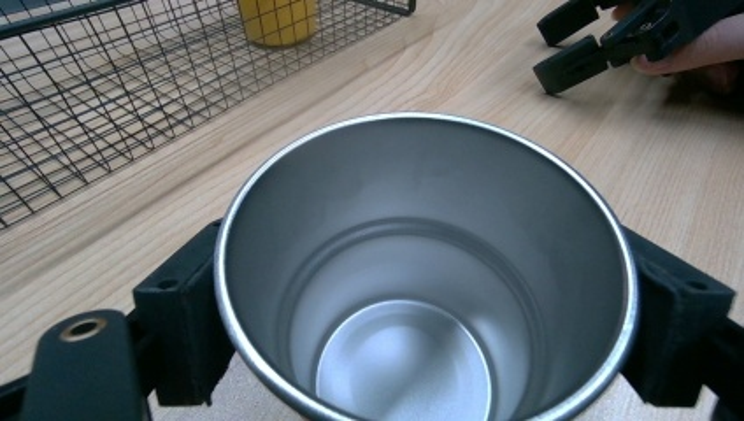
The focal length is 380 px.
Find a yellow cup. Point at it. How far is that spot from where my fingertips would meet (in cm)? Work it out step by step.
Where the fingertips would meet: at (404, 236), depth ≈ 11.4 cm
Yellow cup: at (279, 23), depth ≈ 29.7 cm
Forward = object depth − fingertip depth = 29.7 − 11.4 = 18.3 cm
Right of the fingertips ≈ -8.2 cm
Down from the fingertips ≈ -15.4 cm
Distance = √(forward² + right² + down²) = √(18.3² + (-8.2)² + (-15.4)²) = 25.3 cm
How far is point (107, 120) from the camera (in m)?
0.25
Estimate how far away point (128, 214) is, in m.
0.19
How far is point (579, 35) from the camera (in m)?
0.33
